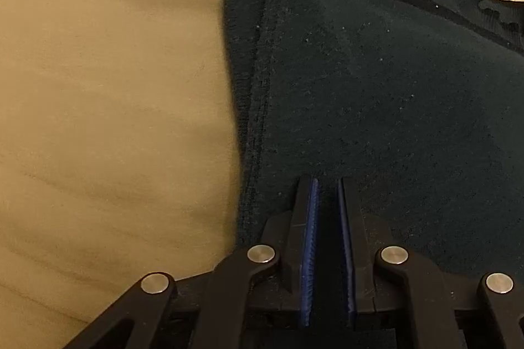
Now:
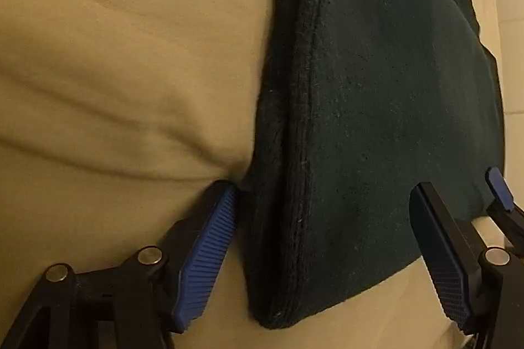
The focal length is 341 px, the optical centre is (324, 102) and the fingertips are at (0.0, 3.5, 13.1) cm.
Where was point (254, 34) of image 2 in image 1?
[214, 198]
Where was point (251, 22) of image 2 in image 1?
[208, 187]
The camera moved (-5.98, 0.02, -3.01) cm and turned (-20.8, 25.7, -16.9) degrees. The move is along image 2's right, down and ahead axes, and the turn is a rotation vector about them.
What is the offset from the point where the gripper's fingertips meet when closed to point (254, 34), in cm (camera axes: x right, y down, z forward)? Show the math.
Match in image 1: (214, 198)
Lens distortion: small
With the camera's turn undone = (214, 198) rotated by (20.8, -25.7, 16.9) degrees = (-7, 7)
Shift in x = -7 - 254 = -261 px
Pixels from centre = -7 - 324 = -331 px
Depth = (focal length · move right - pixels from centre · move ahead) / shift = (341 · (-5.98) - (-331) · (-3.01)) / (-261) = (-2039.18 - 996.31) / (-261) = -3035.49 / (-261) = 11.6 cm
Right of the camera = (x - centre x) · depth / focal length = (254 - 324) · 11.6 / 341 = -2.4 cm
Down from the camera = (y - centre y) · depth / focal length = (34 - 102) · 11.6 / 341 = -2.3 cm
From the fingertips = (right, down, depth) - fingertips = (-2.4, -2.3, 11.6) - (0.0, 3.5, 13.1) = (-2.4, -5.8, -1.5) cm
Would closing now pinch that exact spot? no
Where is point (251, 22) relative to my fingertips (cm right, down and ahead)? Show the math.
Match in image 1: (208, 187)
Lens distortion: small
With the camera's turn undone = (208, 187) rotated by (20.8, -25.7, 16.9) degrees = (-17, -10)
Shift in x = -17 - 251 = -268 px
Pixels from centre = -17 - 324 = -341 px
Depth = (focal length · move right - pixels from centre · move ahead) / shift = (341 · (-5.98) - (-341) · (-3.01)) / (-268) = (-2039.18 - 1026.41) / (-268) = -3065.59 / (-268) = 11.4 cm
Right of the camera ≈ -2.6 cm
Down from the camera ≈ -2.8 cm
From the fingertips = (right, down, depth) - fingertips = (-2.6, -2.8, 11.4) - (0.0, 3.5, 13.1) = (-2.6, -6.3, -1.7) cm
Would closing now pinch that exact spot? no
